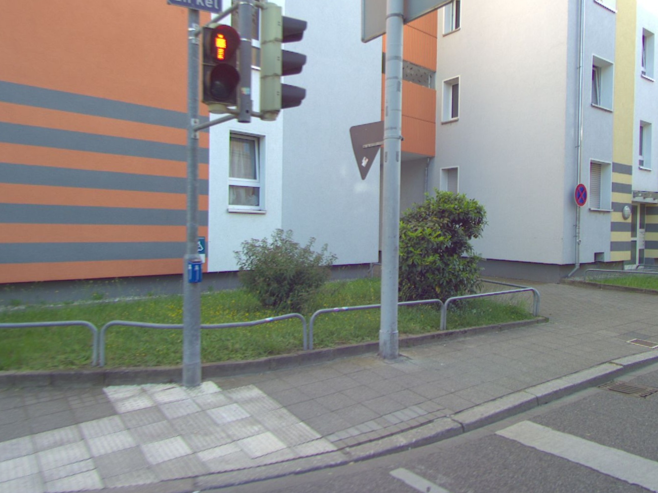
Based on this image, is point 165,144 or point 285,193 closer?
point 165,144

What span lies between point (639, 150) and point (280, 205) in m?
11.7

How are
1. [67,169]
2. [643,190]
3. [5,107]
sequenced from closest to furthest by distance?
[5,107] < [67,169] < [643,190]

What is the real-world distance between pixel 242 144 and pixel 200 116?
18.1 ft

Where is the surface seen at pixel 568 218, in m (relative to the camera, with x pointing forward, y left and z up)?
(12.52, -6.20, 0.70)

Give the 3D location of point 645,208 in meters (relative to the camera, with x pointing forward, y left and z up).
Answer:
(16.09, -10.56, 1.22)

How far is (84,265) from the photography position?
26.0 ft

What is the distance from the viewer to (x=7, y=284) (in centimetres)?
738

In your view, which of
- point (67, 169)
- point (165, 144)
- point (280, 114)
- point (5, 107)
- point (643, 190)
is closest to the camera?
point (280, 114)

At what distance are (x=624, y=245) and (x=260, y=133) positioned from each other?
1120 centimetres

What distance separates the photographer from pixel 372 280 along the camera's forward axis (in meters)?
10.2

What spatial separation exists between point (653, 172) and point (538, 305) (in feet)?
31.2

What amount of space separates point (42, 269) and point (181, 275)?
7.51 feet

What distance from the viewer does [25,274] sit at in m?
7.39

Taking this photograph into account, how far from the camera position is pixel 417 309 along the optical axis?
7.37m

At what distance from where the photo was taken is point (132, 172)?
8.29 m

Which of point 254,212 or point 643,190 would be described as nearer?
point 254,212

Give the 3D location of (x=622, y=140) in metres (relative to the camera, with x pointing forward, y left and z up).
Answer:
(14.02, -8.55, 2.98)

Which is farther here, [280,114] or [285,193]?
[285,193]

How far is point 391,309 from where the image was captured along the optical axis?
23.5 feet

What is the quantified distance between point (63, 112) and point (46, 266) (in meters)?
2.30

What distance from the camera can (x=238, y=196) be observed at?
9932 millimetres

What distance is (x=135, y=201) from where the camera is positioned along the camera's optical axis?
27.5 feet
